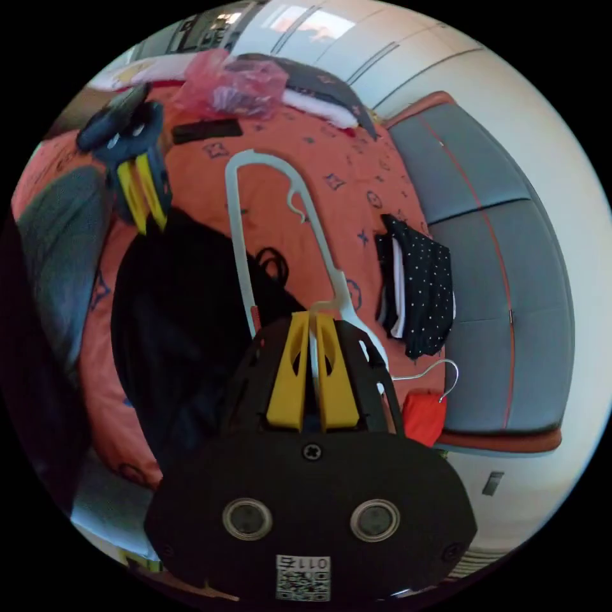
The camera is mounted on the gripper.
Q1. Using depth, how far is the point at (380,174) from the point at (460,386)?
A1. It comes to 93.2 centimeters.

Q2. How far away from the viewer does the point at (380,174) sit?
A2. I'd say 57.1 centimeters.

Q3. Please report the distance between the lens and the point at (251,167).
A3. Its depth is about 31.1 centimeters.

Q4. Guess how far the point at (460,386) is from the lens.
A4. Looks like 54.4 centimeters.

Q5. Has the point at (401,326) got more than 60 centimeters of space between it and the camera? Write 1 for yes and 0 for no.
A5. 0

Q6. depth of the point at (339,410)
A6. That's 6.2 centimeters.

